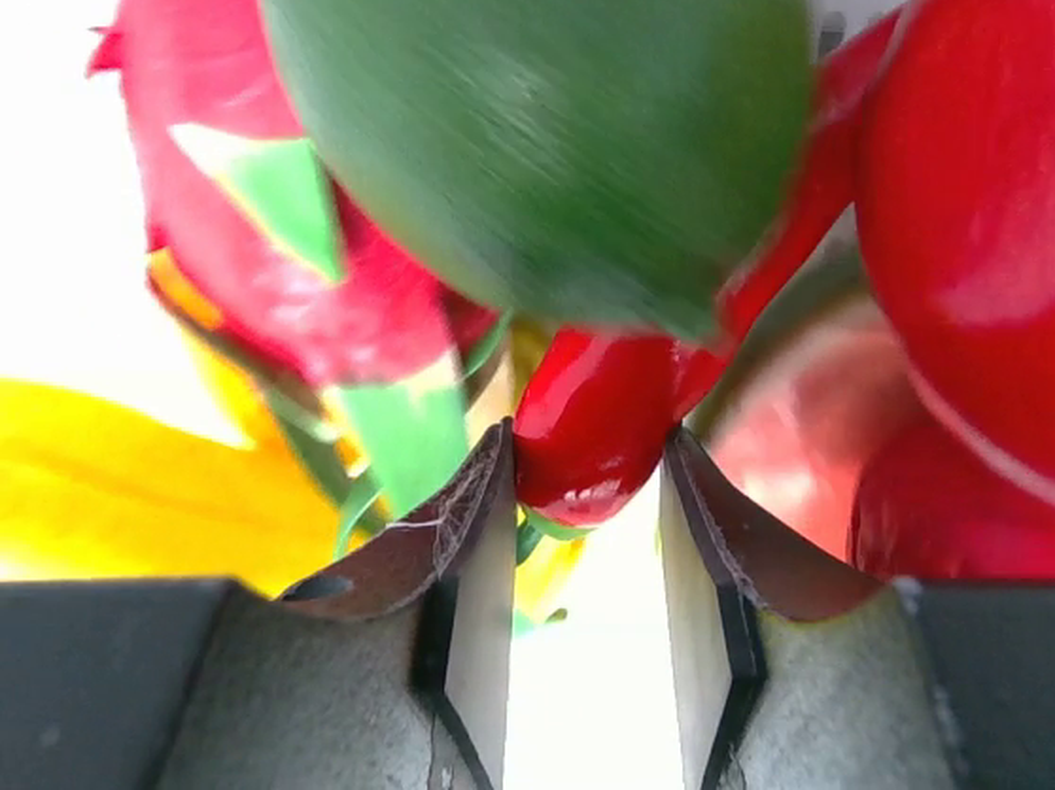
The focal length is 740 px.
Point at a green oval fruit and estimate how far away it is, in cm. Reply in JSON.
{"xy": [530, 91], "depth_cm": 8.6}
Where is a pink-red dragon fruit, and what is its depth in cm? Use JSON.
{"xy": [227, 242], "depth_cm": 13.8}
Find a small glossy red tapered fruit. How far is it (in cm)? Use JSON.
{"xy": [590, 422], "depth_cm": 12.5}
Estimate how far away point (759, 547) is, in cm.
8.5
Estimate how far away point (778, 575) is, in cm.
7.6
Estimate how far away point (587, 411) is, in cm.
12.5
